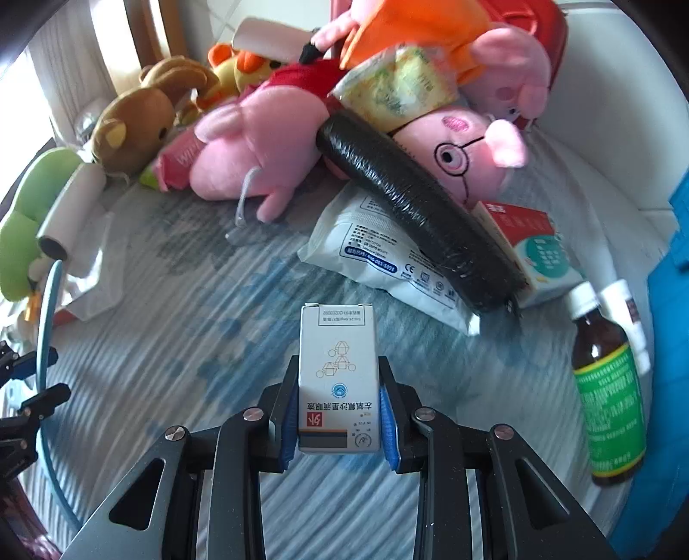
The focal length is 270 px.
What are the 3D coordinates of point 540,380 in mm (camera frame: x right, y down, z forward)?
(133, 57, 132)

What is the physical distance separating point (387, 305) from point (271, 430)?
0.347 ft

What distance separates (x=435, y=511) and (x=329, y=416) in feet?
0.183

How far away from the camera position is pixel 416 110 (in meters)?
0.153

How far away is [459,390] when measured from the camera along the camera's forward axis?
13.4 centimetres

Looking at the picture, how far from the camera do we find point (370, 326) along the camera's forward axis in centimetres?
10.8

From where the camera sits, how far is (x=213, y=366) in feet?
0.461

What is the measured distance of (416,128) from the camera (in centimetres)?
15.5

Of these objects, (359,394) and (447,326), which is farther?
(447,326)

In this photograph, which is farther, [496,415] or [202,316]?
[202,316]

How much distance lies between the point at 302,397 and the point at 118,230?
254 millimetres

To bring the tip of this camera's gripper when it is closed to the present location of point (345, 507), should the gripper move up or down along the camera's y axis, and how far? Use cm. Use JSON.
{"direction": "down", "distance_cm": 7.5}

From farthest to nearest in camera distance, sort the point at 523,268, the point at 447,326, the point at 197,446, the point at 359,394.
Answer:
the point at 447,326
the point at 523,268
the point at 359,394
the point at 197,446

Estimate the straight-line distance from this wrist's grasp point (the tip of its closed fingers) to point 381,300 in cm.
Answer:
5.1

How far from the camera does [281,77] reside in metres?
0.162

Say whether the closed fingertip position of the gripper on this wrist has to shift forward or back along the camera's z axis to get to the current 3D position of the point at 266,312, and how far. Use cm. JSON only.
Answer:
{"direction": "forward", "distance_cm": 2.7}

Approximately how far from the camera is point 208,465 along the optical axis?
0.061 metres

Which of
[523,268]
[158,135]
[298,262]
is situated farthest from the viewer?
[158,135]

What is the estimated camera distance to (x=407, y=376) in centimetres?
13.9

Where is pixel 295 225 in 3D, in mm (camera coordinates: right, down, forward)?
(-32, -49, 185)

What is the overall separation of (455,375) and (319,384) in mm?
87

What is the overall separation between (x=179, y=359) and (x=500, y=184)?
24.3 centimetres

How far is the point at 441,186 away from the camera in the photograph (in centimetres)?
12.8

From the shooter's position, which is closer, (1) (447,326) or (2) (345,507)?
(2) (345,507)

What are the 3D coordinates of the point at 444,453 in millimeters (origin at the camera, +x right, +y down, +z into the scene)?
(28, 42, 57)

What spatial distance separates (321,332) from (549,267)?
149mm

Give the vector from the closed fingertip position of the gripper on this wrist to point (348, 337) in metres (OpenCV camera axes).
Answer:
(0.002, -0.019, -0.024)
